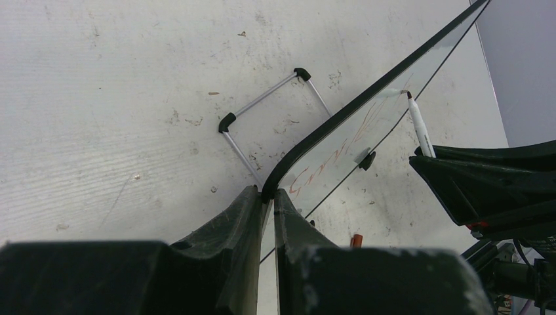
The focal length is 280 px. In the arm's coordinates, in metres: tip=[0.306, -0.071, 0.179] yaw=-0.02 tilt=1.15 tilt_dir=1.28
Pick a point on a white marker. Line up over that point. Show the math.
White marker: pixel (419, 126)
Spot straight below the gripper: (189, 203)
Offset right in the picture ≈ 0.180 m
Offset up in the picture ≈ 0.074 m
Picture right, in the arm's axes = (cos(yaw), sin(yaw)) = (cos(-0.02), sin(-0.02)) = (1.000, -0.020)
Picture up, in the arm's axes = (-sin(yaw), cos(yaw)) = (0.020, 1.000)
Move = offset right * picture right + offset up * picture up = 0.180 * (1.000, -0.020) + 0.074 * (0.020, 1.000) = (0.181, 0.070) m
Target = tip + move = (0.306, -0.071) + (0.181, 0.070) = (0.487, -0.001) m
Distance to move = sqrt(0.181^2 + 0.070^2) = 0.194 m
Lined up already (within 0.02 m)? 0.194 >= 0.02, so no
